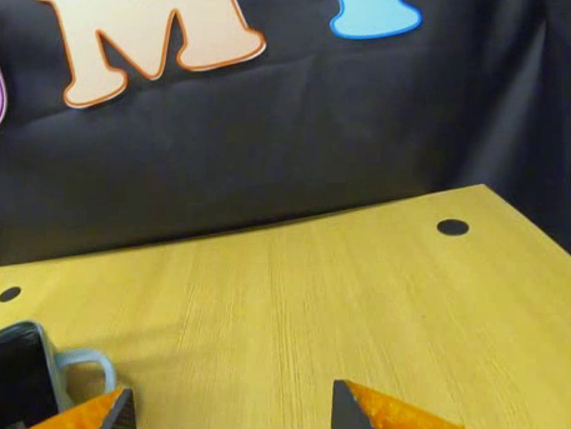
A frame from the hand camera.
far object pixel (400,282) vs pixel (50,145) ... pixel (50,145)
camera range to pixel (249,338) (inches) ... 19.3
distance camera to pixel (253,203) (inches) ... 29.6
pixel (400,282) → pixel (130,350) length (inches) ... 15.3
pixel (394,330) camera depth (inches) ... 17.9
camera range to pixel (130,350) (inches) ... 19.2
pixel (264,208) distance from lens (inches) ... 29.9
